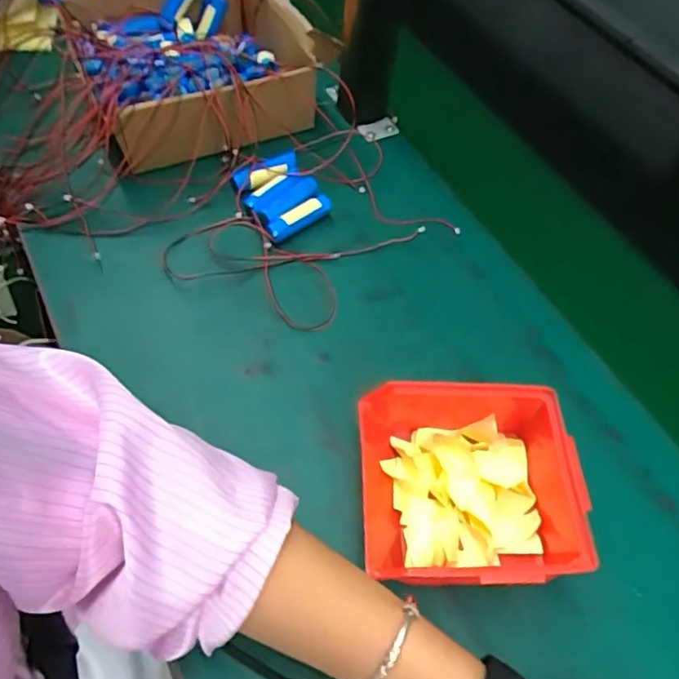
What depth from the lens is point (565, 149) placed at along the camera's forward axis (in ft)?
4.58

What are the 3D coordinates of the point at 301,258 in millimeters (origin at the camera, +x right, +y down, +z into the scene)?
(-34, -73, 515)

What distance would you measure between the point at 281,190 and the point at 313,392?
204mm

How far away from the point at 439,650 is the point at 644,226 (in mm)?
1483

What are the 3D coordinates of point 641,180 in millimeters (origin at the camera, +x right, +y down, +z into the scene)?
(734, -386, 1385)

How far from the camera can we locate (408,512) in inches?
15.43

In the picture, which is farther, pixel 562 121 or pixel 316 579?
pixel 562 121

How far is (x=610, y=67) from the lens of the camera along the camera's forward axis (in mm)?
1169

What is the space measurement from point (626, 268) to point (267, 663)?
543 mm

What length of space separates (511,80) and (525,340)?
36.39 inches

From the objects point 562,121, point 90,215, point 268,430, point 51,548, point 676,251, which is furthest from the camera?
point 676,251

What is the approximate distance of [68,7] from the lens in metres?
0.56

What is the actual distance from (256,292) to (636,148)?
46.88 inches

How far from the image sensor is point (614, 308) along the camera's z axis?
65.8 centimetres

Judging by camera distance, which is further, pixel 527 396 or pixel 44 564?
pixel 527 396

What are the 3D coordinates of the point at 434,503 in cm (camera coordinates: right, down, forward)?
(6.7, 11.6, 40.1)

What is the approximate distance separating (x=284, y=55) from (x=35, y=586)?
0.55 meters

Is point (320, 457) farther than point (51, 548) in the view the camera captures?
Yes

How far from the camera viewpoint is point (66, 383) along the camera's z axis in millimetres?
305

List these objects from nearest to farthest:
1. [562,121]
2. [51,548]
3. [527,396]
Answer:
[51,548] < [527,396] < [562,121]

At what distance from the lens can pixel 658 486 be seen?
426 millimetres

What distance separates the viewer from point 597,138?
1339 millimetres

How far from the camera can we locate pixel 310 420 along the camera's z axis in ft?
1.43
